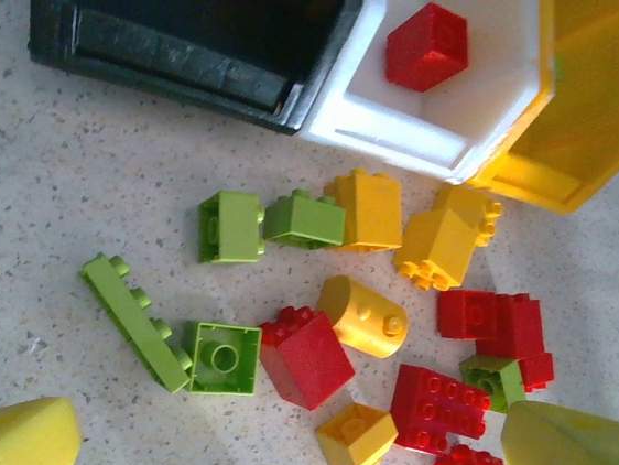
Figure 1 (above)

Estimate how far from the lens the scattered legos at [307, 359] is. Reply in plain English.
I'd say 20.7 centimetres.

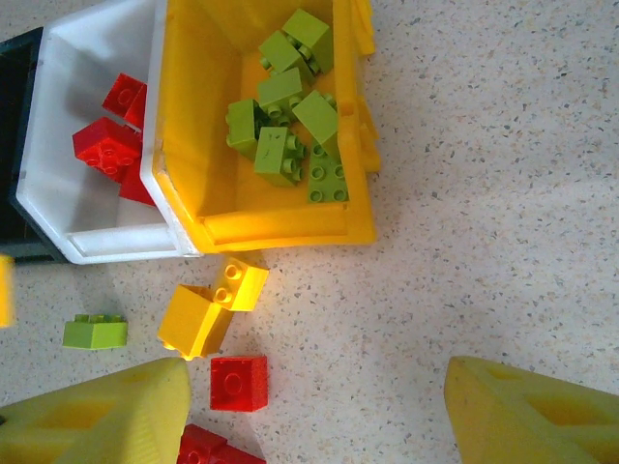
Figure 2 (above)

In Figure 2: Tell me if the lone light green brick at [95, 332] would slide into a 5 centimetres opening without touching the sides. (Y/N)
Y.

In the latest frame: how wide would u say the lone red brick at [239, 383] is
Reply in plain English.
Looks like 3.7 centimetres.

